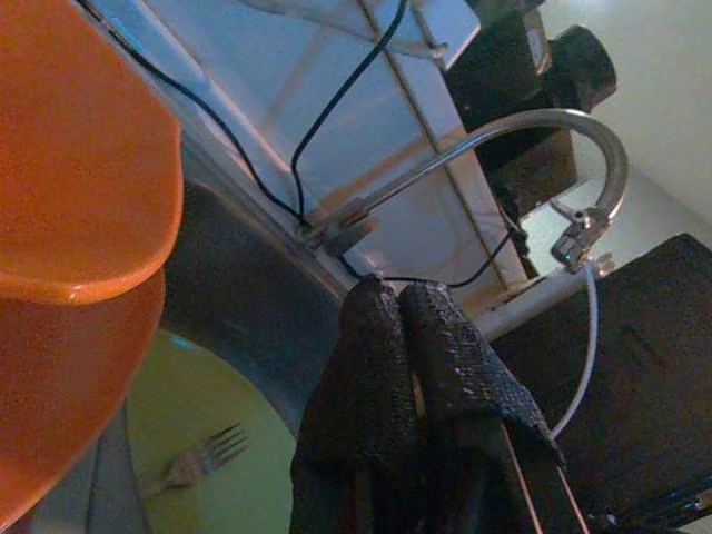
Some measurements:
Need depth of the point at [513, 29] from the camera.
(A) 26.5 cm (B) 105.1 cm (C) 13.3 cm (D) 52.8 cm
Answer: (D) 52.8 cm
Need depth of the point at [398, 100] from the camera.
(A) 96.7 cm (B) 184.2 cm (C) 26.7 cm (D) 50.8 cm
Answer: (D) 50.8 cm
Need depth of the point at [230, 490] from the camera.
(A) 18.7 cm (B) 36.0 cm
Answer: (B) 36.0 cm
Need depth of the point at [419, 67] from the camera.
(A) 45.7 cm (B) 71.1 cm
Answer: (A) 45.7 cm
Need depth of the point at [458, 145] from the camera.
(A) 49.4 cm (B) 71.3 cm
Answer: (A) 49.4 cm
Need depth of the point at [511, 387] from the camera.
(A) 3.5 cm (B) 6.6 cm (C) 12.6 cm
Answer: (B) 6.6 cm
